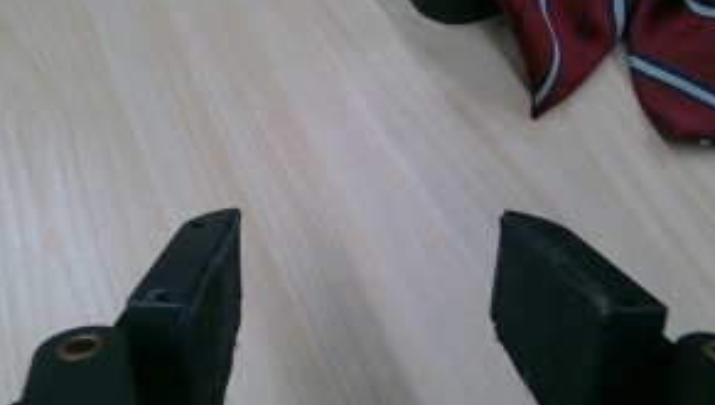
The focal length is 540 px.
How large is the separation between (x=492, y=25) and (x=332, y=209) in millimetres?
105

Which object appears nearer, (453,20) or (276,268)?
(276,268)

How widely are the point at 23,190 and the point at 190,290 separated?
145mm

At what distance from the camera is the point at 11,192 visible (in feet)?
0.587

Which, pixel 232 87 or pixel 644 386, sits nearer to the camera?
pixel 644 386

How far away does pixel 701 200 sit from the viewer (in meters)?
0.190

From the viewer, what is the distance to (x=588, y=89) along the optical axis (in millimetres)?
209

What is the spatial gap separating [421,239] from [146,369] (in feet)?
0.395

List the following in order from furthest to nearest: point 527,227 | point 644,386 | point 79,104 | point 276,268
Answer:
point 79,104
point 276,268
point 527,227
point 644,386

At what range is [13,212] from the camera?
17.5 cm

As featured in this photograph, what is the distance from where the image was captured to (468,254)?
0.580ft

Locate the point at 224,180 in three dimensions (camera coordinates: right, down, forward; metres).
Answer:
(-0.047, -0.008, 0.185)

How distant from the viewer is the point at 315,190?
18.5cm

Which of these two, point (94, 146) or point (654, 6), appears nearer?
point (94, 146)

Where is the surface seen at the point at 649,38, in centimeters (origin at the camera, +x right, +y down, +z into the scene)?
(10.9, -6.2, 21.0)

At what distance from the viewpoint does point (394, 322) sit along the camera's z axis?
16.5 cm

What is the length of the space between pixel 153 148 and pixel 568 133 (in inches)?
5.94

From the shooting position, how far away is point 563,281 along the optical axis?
81 millimetres

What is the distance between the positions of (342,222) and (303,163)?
27mm

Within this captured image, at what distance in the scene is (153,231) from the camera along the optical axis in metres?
0.175

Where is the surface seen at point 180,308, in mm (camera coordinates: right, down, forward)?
(-23, 14, 68)

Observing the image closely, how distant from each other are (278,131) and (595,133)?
11.5cm

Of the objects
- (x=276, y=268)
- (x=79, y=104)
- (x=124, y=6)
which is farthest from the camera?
(x=124, y=6)
